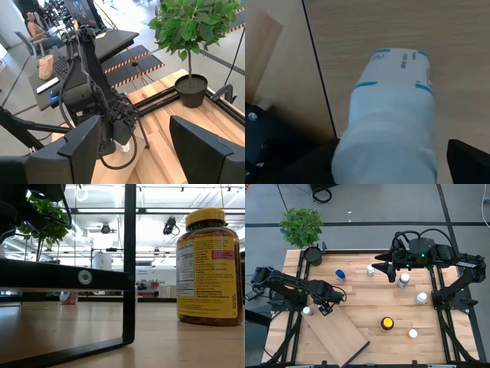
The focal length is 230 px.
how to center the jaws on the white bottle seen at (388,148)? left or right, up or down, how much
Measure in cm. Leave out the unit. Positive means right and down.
(-0.6, -1.7)

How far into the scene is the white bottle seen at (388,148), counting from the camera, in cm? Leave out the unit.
7.8

